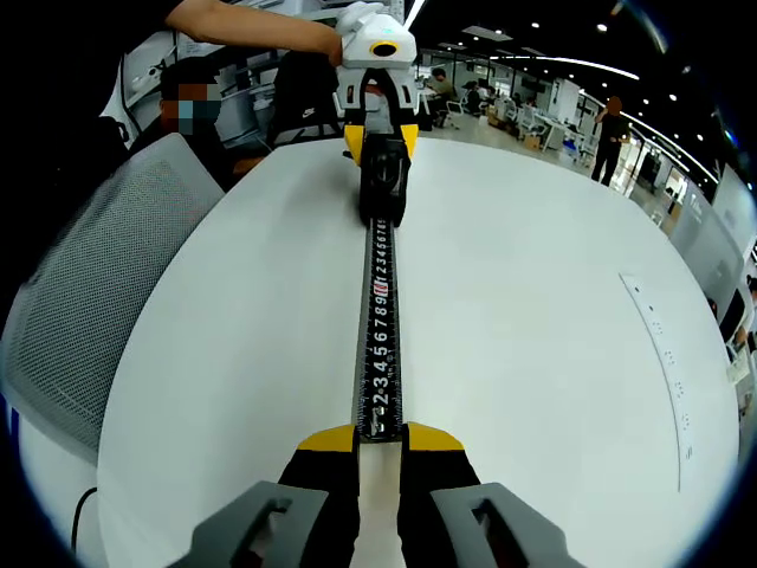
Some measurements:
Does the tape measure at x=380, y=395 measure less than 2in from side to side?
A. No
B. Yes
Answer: B
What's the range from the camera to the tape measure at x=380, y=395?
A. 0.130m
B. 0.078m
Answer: A
